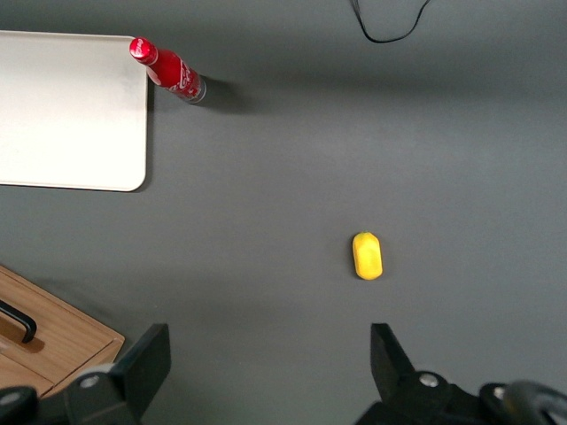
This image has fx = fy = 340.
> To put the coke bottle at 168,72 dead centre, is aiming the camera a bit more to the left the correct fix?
yes
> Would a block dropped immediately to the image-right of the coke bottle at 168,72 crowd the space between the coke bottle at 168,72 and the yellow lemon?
yes
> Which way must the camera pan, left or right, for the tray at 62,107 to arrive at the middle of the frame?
left
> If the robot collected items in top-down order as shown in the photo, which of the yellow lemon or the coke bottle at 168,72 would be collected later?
the yellow lemon
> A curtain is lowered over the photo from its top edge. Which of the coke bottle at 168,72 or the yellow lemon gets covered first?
the coke bottle
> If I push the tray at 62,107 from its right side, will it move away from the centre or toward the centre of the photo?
away from the centre
